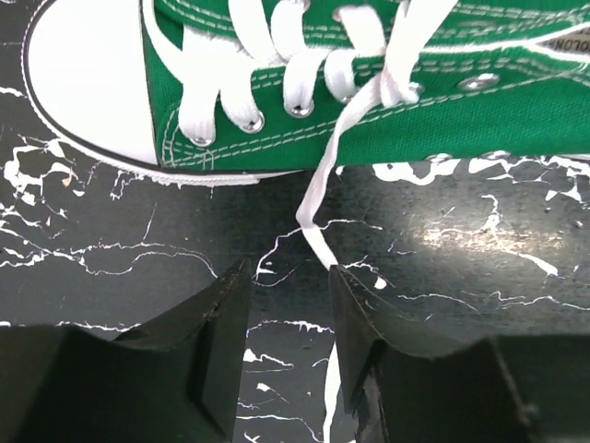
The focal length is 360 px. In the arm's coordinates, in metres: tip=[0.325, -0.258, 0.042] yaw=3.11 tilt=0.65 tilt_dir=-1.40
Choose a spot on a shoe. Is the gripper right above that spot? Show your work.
Shoe: pixel (127, 77)
Where the gripper would land: (301, 251)
Offset right in the picture ≈ -0.055 m
Offset up in the picture ≈ 0.073 m
Picture right, in the arm's axes = (cos(yaw), sin(yaw)) = (cos(3.11), sin(3.11)) = (-1.000, 0.032)
Picture up, in the arm's axes = (-sin(yaw), cos(yaw)) = (-0.032, -1.000)
Move = offset right × picture right + offset up × picture up = -0.055 × (-1.000, 0.032) + 0.073 × (-0.032, -1.000) = (0.053, -0.075) m
New position = tip + move = (0.325, -0.258) + (0.053, -0.075) = (0.378, -0.333) m
Distance to move = √(0.053² + (-0.075)²) = 0.092 m
Lined up (within 0.02 m)? 0.092 ≥ 0.02, so no
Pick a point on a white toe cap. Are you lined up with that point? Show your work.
White toe cap: pixel (85, 68)
Where the gripper would land: (301, 251)
Offset right in the picture ≈ -0.071 m
Offset up in the picture ≈ 0.077 m
Picture right, in the arm's axes = (cos(yaw), sin(yaw)) = (cos(3.11), sin(3.11)) = (-1.000, 0.032)
Picture up, in the arm's axes = (-sin(yaw), cos(yaw)) = (-0.032, -1.000)
Move = offset right × picture right + offset up × picture up = -0.071 × (-1.000, 0.032) + 0.077 × (-0.032, -1.000) = (0.069, -0.079) m
New position = tip + move = (0.325, -0.258) + (0.069, -0.079) = (0.394, -0.337) m
Distance to move = √(0.069² + (-0.079)²) = 0.105 m
Lined up (within 0.02 m)? 0.105 ≥ 0.02, so no
